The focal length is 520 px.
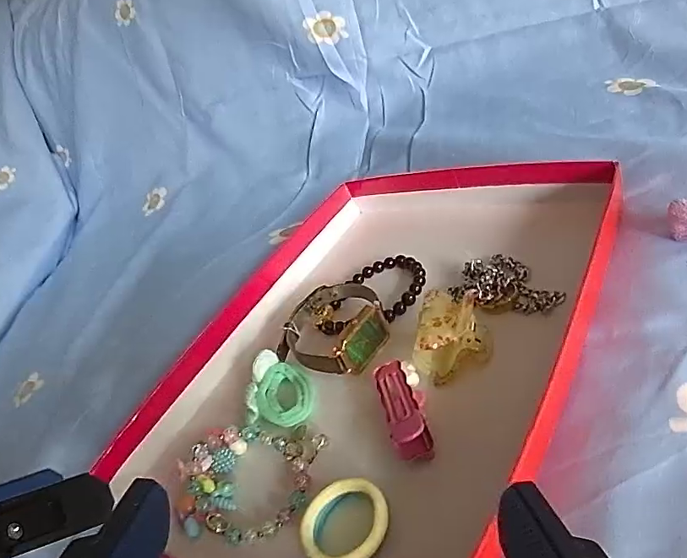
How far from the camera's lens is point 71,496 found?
14.2cm

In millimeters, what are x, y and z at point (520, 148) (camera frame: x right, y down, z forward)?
(125, -95, 348)

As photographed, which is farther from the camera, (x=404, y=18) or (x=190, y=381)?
(x=404, y=18)

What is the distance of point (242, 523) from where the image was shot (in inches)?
8.28

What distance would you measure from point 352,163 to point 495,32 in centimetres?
20.2

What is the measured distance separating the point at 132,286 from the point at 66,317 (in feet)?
0.410

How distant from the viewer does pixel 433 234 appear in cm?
33.6

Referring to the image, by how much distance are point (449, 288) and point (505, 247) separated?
43 mm

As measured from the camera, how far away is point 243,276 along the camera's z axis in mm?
388

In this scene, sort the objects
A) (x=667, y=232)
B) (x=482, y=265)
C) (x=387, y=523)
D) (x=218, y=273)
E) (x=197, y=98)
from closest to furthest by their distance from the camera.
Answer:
(x=387, y=523)
(x=667, y=232)
(x=482, y=265)
(x=218, y=273)
(x=197, y=98)

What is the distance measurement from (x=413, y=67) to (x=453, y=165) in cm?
19.1

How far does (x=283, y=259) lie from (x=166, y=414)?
0.131 meters

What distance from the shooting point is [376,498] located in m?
0.183

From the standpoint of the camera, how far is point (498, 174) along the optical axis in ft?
1.057

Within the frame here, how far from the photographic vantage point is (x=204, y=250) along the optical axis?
0.498 meters

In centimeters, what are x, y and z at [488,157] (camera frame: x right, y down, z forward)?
(10.3, -8.8, 35.4)

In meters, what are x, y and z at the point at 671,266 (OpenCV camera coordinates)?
(0.161, -0.011, 0.220)

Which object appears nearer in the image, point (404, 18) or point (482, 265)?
point (482, 265)

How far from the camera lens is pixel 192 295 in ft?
1.302

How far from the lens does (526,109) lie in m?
0.400

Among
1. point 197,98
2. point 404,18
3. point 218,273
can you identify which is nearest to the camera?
point 218,273

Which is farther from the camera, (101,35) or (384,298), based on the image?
(101,35)

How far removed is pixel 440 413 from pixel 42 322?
577 millimetres
